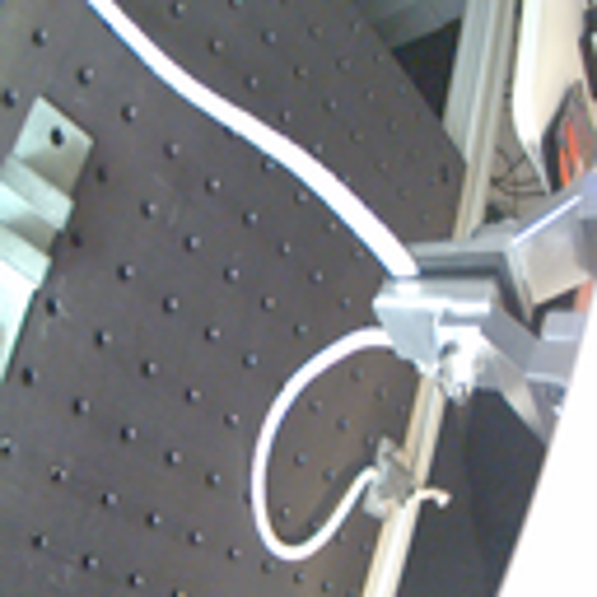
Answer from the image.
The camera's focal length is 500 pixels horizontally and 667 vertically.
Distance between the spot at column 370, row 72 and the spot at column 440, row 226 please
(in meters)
around 0.105 meters
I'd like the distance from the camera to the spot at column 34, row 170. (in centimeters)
around 19.0 centimeters
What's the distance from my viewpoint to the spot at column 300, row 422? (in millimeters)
around 284 millimeters
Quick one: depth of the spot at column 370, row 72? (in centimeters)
around 31.5 centimeters
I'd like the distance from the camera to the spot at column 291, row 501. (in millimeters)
around 281 millimeters
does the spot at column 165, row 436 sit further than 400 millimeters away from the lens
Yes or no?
no
